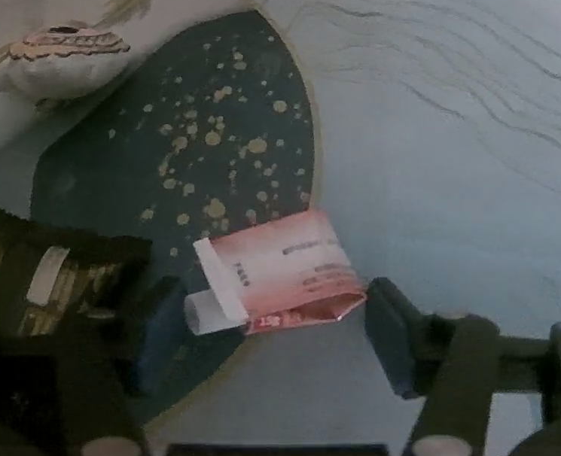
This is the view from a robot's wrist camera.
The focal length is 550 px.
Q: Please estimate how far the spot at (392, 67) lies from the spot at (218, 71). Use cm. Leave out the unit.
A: 7.0
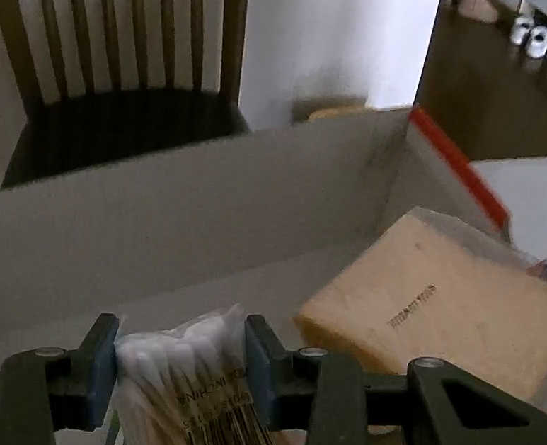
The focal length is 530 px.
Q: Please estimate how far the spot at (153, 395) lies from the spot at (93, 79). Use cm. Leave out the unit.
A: 93.6
